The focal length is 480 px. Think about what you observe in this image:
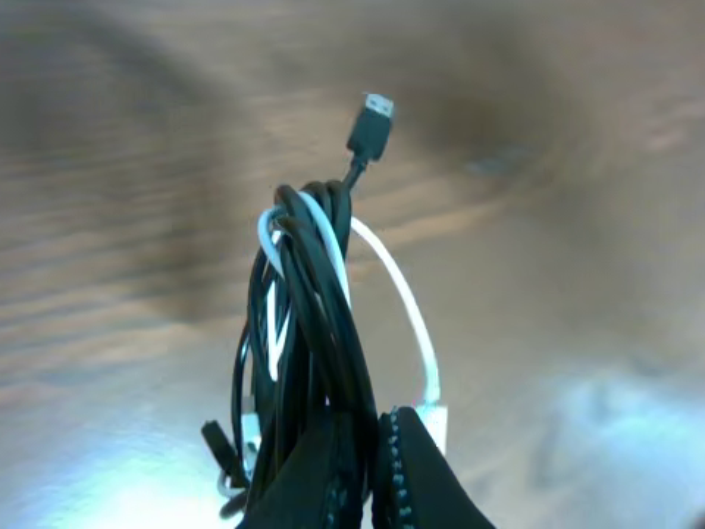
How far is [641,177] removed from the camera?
0.500m

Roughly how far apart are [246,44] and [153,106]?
2.94 inches

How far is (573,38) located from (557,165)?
14.6 cm

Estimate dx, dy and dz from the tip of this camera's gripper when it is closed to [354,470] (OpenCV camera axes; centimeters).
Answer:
(-0.2, 0.2, -1.3)

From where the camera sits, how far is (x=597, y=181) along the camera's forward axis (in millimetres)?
462

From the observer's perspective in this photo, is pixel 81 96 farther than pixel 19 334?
Yes

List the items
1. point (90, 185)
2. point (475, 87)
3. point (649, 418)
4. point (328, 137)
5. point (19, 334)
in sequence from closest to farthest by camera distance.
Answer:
point (19, 334) < point (90, 185) < point (328, 137) < point (475, 87) < point (649, 418)

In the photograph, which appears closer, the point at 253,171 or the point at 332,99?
the point at 253,171

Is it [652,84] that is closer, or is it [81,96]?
[81,96]

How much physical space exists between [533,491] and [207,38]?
40.6 cm

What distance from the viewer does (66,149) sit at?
0.827 ft

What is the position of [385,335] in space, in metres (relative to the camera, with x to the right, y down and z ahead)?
(0.023, 0.049, 0.328)

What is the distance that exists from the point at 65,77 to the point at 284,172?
0.127 m

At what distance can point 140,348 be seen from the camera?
0.257 meters

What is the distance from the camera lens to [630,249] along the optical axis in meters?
0.476

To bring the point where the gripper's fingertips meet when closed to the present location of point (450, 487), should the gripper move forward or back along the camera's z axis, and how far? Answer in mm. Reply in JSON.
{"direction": "back", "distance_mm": 32}

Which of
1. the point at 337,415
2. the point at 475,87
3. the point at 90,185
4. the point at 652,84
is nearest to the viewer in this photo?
the point at 337,415

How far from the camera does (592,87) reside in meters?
0.479

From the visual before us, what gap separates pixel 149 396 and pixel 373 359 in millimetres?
139

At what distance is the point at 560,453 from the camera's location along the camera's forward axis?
39.6 cm

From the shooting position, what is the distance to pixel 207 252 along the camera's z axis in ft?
0.917

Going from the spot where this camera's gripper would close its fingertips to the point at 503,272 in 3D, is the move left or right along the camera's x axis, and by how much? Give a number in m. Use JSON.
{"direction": "right", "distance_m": 0.121}

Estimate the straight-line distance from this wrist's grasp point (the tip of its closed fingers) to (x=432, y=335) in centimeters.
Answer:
25.9

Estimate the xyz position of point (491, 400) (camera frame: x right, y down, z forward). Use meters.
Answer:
(0.108, 0.105, 0.366)

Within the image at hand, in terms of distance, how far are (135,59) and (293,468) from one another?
276 millimetres

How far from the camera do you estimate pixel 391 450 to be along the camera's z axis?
78 mm

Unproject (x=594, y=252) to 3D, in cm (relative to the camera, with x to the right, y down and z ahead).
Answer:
(23.1, -1.2, 44.7)
